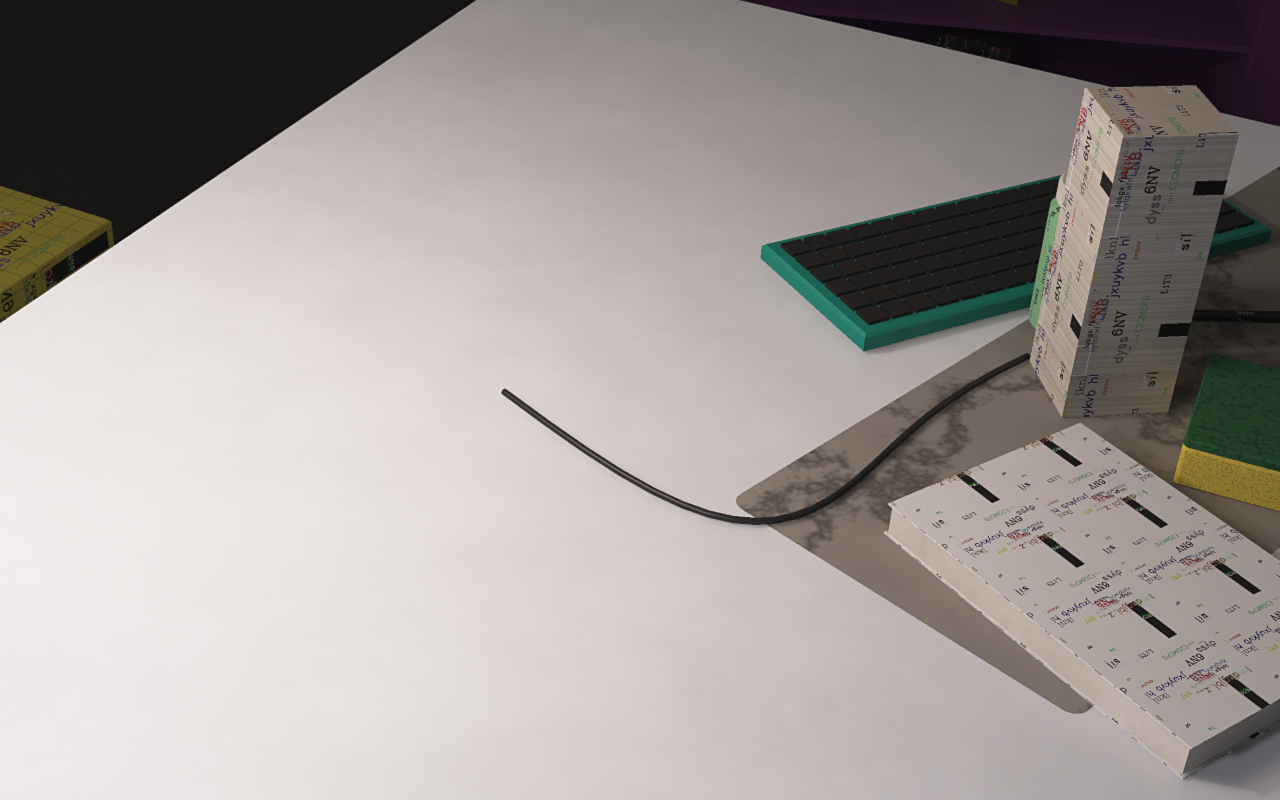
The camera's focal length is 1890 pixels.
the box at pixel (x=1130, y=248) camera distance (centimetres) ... 112.4
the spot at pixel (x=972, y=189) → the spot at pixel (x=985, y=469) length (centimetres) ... 39.1
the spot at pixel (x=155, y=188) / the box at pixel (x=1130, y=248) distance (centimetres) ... 241.0
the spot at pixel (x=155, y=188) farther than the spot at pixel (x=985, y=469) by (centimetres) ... 213.4
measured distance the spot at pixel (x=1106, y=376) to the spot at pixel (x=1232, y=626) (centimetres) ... 22.2
